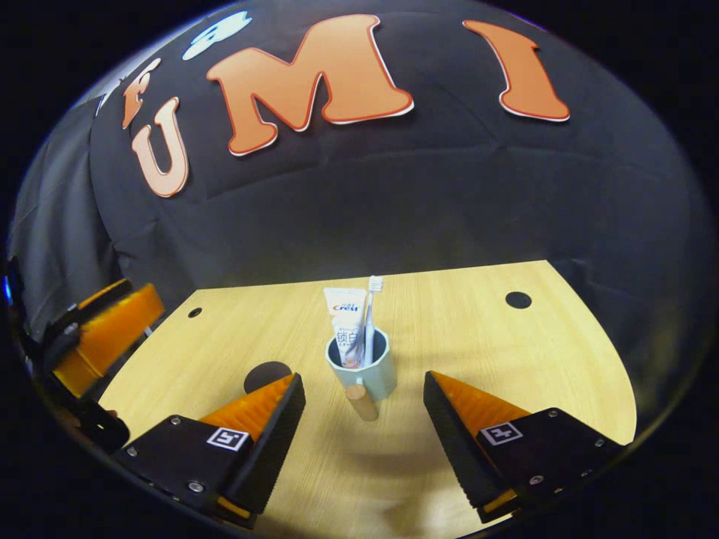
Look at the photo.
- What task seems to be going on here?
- The gripper seems to be about to pick up or move the cup holding the toothbrush and toothpaste.
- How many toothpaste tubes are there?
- one
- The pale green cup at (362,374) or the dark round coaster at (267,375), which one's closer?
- I'd say the pale green cup.
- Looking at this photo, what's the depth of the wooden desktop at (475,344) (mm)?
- About 312 mm.
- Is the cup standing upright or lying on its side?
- standing upright
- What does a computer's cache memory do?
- It keeps recently or often used data close at hand so the processor can get it quickly.
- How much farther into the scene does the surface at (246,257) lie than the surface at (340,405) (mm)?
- About 315 mm.
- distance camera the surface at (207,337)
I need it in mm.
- Estimated at 462 mm.
